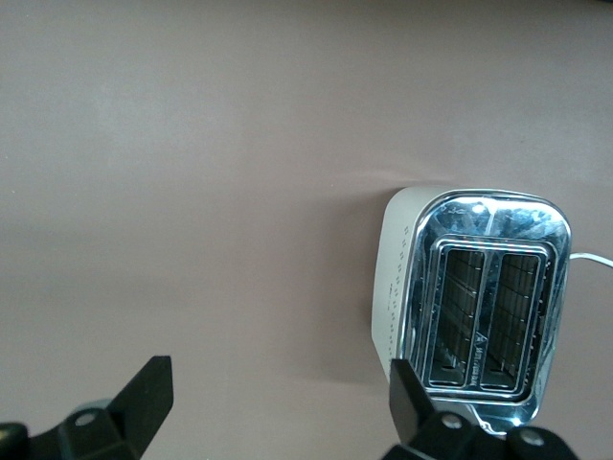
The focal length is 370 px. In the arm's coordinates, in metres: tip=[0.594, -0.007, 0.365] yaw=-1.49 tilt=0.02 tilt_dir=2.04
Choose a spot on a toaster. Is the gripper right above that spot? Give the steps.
Toaster: pixel (471, 270)
Going straight down, the gripper lands at: (303, 241)
Error right in the picture ≈ 0.167 m
Error up in the picture ≈ -0.004 m
Picture right, in the arm's axes = (cos(yaw), sin(yaw)) = (cos(-1.49), sin(-1.49)) = (0.081, -0.997)
Picture up, in the arm's axes = (-sin(yaw), cos(yaw)) = (0.997, 0.081)
Move = error right * picture right + error up * picture up = 0.167 * (0.081, -0.997) + (-0.004) * (0.997, 0.081) = (0.010, -0.167) m
New position = tip + move = (0.594, -0.007) + (0.010, -0.167) = (0.604, -0.174) m
Distance to move = sqrt(0.010^2 + (-0.167)^2) = 0.167 m
Lined up (within 0.02 m)? 0.167 >= 0.02, so no
